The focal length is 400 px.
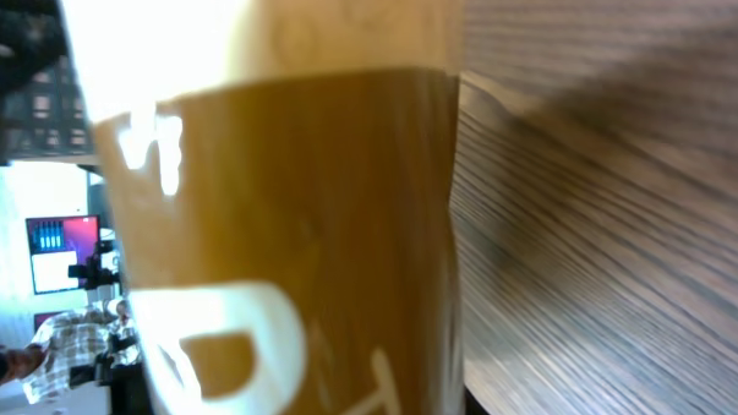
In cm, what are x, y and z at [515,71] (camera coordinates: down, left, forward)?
(-6.7, -7.2, 19.5)

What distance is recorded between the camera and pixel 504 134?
20.1cm

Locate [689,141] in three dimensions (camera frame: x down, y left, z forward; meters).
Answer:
(-0.023, -0.112, 0.139)

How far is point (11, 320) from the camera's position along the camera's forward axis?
2.52m

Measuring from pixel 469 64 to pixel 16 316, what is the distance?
11.106ft

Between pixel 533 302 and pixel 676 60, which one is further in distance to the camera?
pixel 533 302

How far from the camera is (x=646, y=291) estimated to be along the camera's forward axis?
15.1 centimetres

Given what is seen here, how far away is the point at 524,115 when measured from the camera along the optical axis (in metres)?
0.19

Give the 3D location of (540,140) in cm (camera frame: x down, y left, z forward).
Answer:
(-3.1, -8.0, 18.5)

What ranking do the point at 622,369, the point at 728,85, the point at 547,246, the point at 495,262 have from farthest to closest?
the point at 495,262 > the point at 547,246 > the point at 622,369 > the point at 728,85

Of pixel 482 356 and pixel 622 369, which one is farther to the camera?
pixel 482 356

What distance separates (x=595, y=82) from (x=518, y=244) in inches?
3.12

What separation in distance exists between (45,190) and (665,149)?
3.34 m

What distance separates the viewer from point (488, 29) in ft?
0.68

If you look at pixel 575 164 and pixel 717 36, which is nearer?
pixel 717 36

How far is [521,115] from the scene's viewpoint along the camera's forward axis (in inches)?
7.58

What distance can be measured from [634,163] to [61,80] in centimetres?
46.0

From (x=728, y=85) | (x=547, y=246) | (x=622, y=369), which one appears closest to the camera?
(x=728, y=85)

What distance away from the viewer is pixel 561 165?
0.18 m

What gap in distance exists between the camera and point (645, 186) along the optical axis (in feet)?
0.49

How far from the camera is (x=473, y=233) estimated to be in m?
0.22

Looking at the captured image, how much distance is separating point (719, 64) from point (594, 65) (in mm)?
41

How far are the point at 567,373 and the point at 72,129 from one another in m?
0.47
